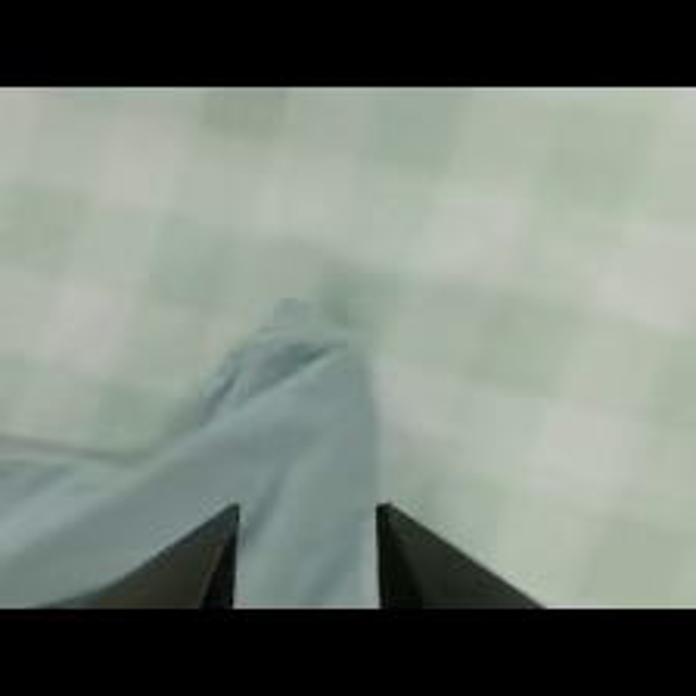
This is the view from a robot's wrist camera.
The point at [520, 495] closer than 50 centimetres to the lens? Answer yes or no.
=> Yes.
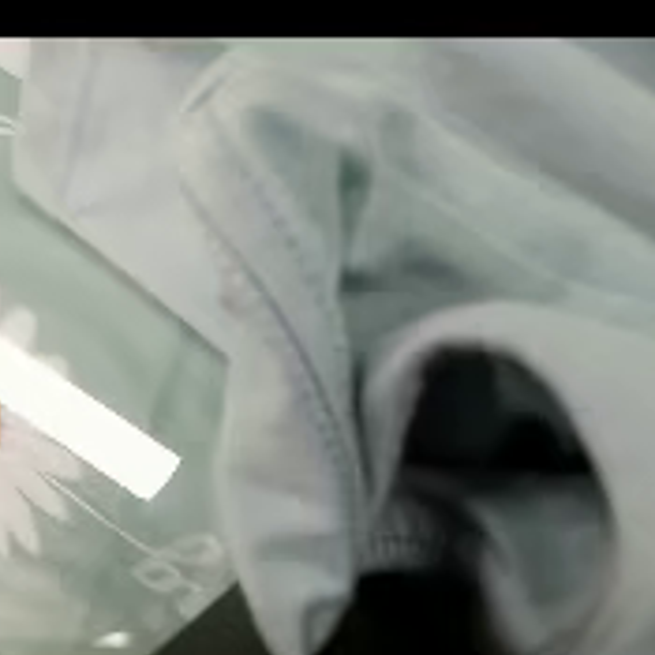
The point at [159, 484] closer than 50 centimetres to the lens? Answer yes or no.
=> Yes.
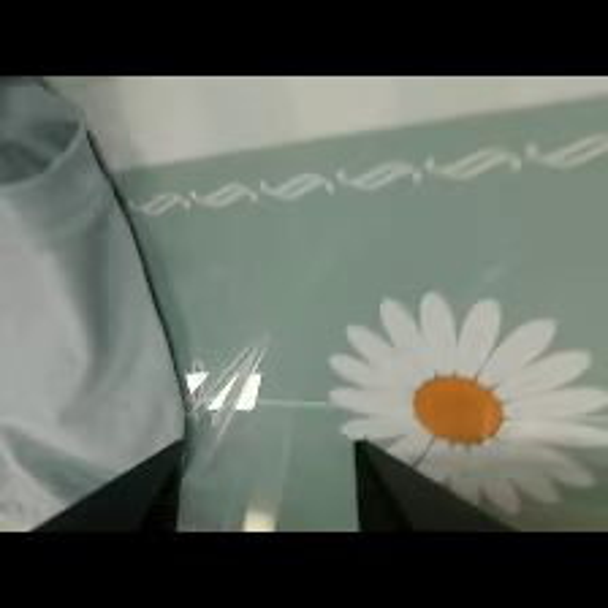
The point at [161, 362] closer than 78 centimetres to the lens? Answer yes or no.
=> Yes.
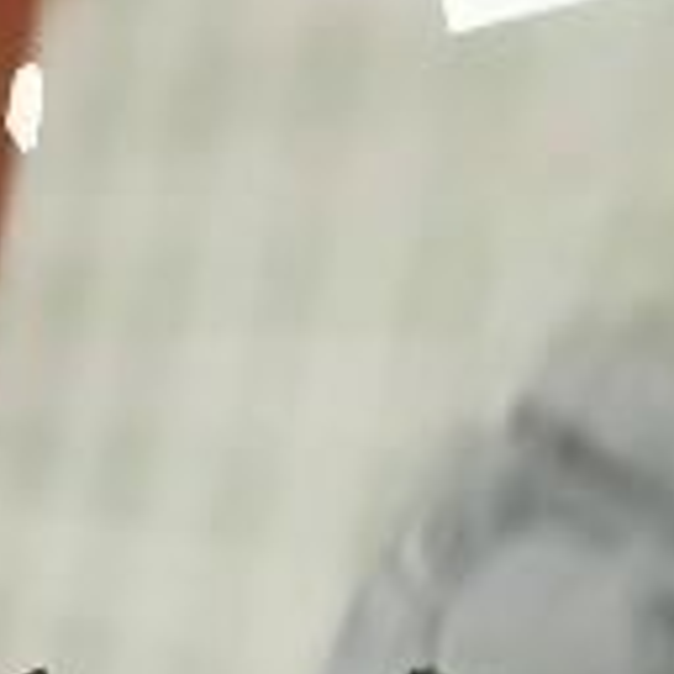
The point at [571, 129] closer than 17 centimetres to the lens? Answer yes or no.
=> No.
